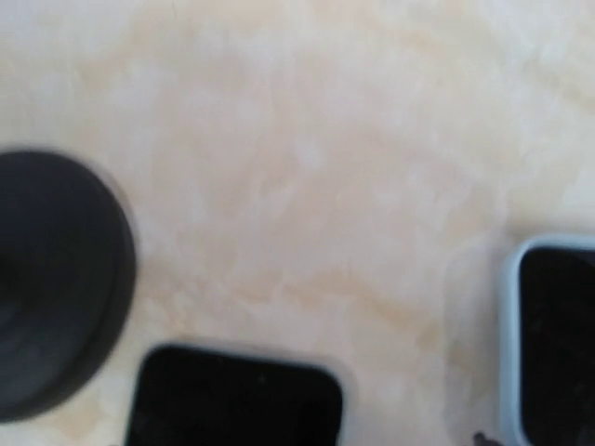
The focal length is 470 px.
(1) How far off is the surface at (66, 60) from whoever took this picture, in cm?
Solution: approximately 22.6cm
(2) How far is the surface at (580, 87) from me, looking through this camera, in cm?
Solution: approximately 21.0cm
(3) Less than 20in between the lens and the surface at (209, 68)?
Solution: yes
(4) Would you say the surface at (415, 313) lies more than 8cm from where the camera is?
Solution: yes
